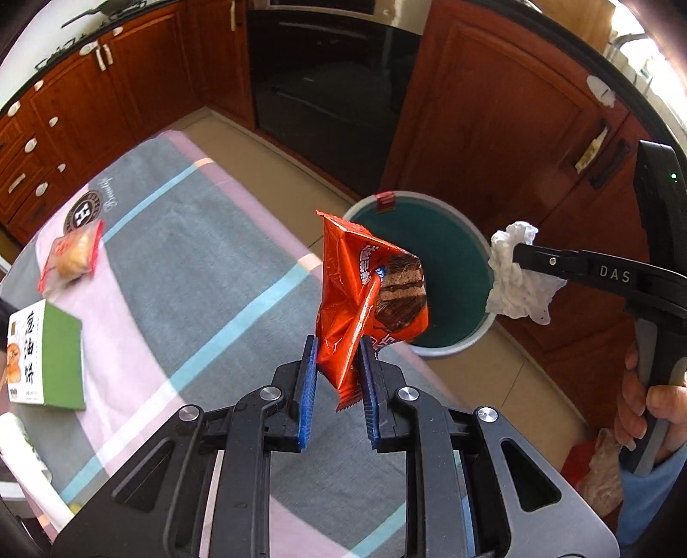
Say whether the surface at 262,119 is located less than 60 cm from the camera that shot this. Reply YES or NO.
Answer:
NO
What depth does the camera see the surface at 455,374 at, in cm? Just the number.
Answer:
68.3
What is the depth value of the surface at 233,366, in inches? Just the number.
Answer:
7.5
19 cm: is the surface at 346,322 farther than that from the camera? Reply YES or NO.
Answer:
NO
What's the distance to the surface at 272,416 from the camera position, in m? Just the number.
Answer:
0.071
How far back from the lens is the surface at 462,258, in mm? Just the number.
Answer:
383
